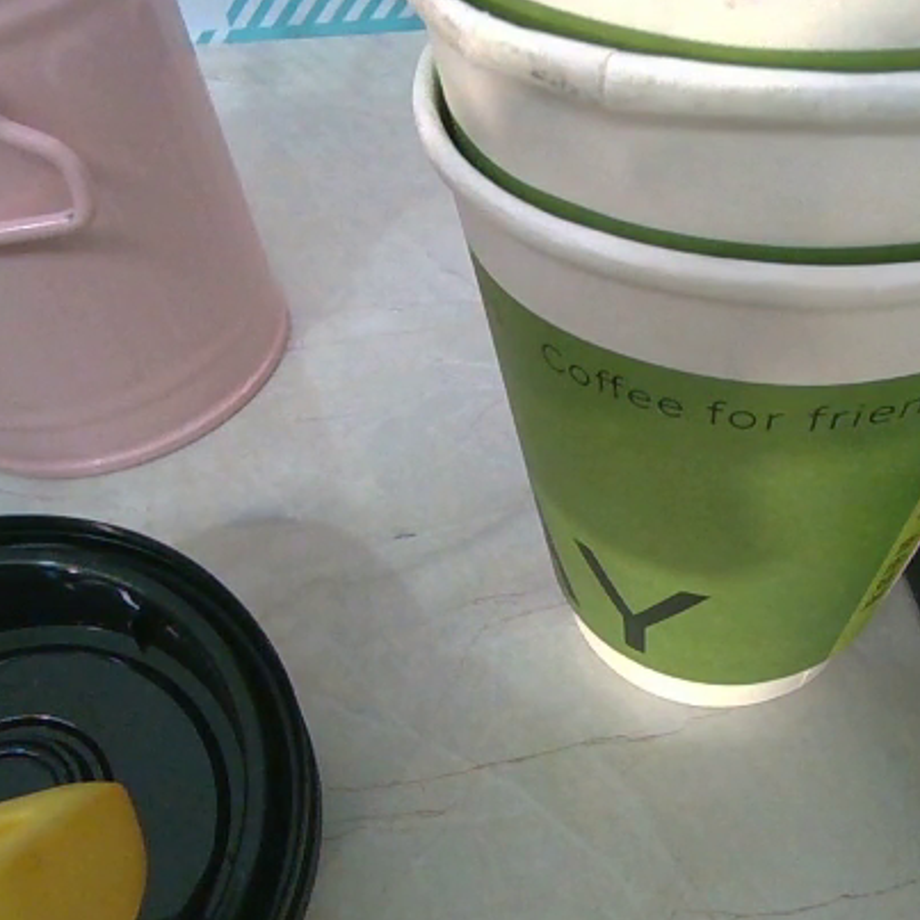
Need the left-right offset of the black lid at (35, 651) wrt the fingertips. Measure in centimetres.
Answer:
Left by 9.0 centimetres
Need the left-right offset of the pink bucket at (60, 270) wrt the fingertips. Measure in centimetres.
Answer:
Left by 10.3 centimetres
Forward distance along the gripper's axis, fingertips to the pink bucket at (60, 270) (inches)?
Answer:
4.3 inches
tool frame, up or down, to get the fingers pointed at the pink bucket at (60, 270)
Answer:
Up
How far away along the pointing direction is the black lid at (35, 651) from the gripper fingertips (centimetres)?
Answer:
5.2 centimetres
